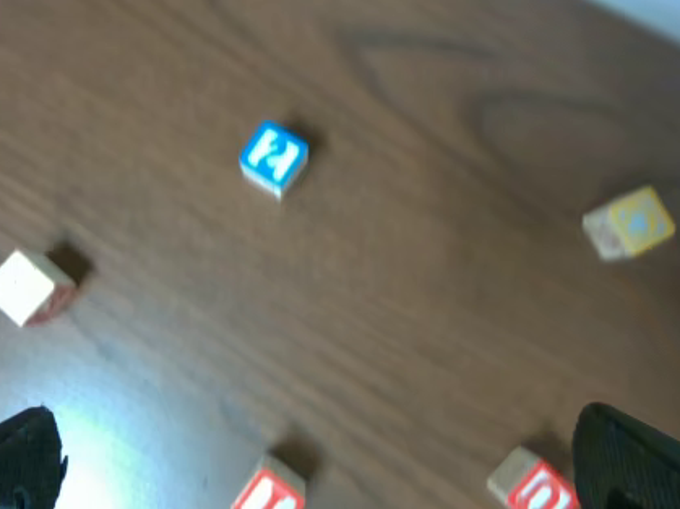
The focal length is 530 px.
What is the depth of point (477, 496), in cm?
31.1
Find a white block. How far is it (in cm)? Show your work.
Position in the image: (30, 287)
Edge pixels: (4, 263), (54, 313)
Apparent size = sqrt((54 - 4)^2 + (313 - 263)^2) = 71 px
Real size: about 3.9 cm
Distance = focal length * real size / apparent size = 530 * 3.9 / 71 = 29.1 cm
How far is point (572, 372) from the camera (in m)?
0.319
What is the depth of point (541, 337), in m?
0.321
